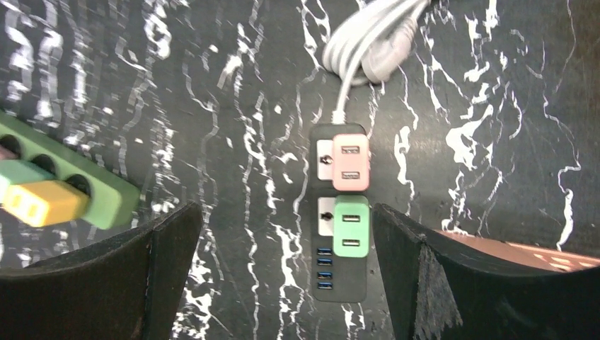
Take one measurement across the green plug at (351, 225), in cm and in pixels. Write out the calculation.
Real span ≈ 4.5 cm
Endpoints: (351, 195), (351, 257)
Apparent span = 257 - 195 = 62 px
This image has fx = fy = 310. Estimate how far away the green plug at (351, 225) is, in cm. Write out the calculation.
Depth = focal length × real span / apparent span = 310 × 4.5 / 62 = 22.5 cm
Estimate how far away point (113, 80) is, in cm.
32.6
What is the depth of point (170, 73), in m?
0.32
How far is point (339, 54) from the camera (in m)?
0.26
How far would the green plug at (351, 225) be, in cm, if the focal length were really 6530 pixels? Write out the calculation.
Depth = focal length × real span / apparent span = 6530 × 4.5 / 62 = 474.0 cm
